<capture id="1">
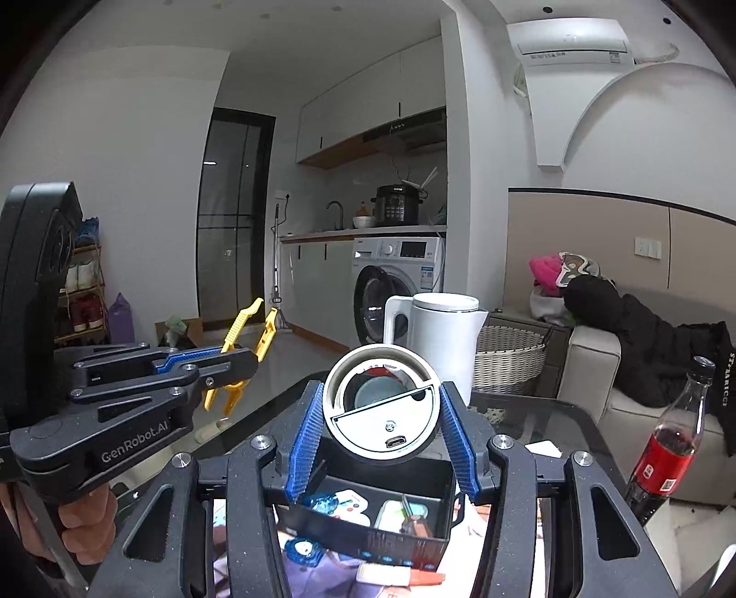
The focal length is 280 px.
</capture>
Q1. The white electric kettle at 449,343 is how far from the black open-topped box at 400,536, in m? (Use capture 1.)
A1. 0.365

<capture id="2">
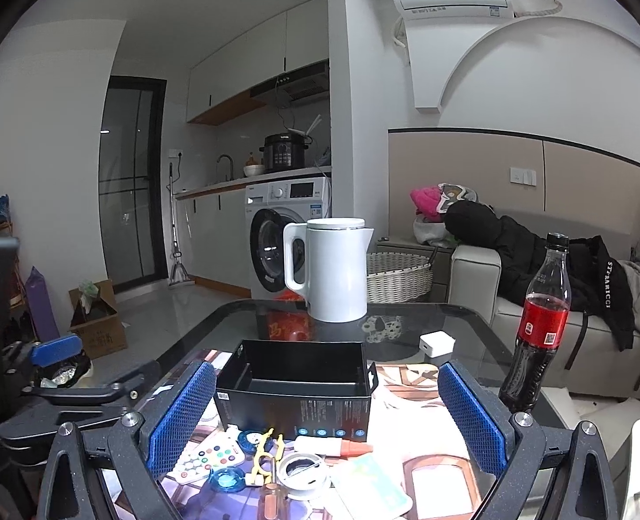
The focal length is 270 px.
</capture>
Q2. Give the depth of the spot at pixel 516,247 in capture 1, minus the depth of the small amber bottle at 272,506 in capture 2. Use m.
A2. 1.373

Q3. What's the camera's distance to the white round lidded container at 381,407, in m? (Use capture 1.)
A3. 0.114

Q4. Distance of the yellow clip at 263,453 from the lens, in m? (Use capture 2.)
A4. 0.225

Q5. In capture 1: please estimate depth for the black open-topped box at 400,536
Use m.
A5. 0.190

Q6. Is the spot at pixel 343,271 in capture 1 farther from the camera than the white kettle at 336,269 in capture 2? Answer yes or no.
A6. yes

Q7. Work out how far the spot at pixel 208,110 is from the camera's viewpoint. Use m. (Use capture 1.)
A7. 1.253

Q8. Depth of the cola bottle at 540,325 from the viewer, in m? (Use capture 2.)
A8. 0.225

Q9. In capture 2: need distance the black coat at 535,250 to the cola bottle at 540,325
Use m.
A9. 1.034

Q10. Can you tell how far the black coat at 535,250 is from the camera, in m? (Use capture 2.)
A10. 0.946

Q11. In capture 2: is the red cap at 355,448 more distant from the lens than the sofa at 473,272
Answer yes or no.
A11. no

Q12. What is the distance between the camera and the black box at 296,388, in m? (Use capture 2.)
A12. 0.360

